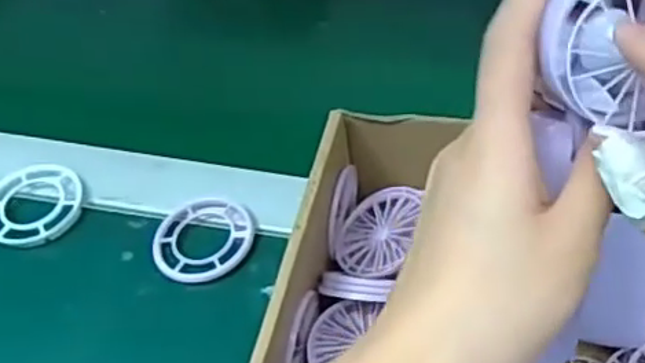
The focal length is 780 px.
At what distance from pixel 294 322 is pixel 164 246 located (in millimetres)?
130

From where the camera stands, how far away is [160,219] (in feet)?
1.583

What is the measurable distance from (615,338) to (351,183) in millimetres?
161

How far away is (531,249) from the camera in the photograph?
0.246 metres

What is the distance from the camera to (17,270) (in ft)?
1.568

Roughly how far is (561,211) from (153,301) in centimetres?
26.3

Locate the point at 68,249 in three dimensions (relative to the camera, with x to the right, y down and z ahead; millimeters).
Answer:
(-136, 36, 483)

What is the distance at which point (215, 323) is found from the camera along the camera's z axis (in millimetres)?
437

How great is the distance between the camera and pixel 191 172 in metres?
0.504

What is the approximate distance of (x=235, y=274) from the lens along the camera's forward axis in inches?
17.86

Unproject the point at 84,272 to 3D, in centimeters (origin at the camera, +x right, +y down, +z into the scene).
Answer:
(-12.3, 4.8, 47.0)

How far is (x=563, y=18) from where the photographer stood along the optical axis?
0.246 metres

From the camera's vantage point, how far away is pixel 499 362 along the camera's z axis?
244 mm

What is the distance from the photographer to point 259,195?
47.9 centimetres

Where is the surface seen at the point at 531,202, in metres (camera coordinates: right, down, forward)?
(0.069, 0.007, 0.249)
